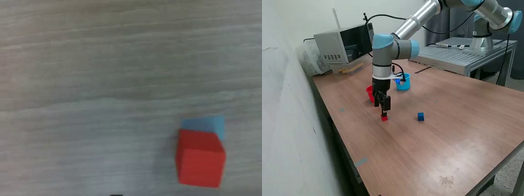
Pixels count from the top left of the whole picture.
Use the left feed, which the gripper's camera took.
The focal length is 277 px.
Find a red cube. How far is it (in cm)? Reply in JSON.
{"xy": [200, 158], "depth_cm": 16.2}
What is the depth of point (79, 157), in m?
0.20
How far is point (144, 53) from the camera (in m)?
0.17
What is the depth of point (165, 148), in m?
0.19
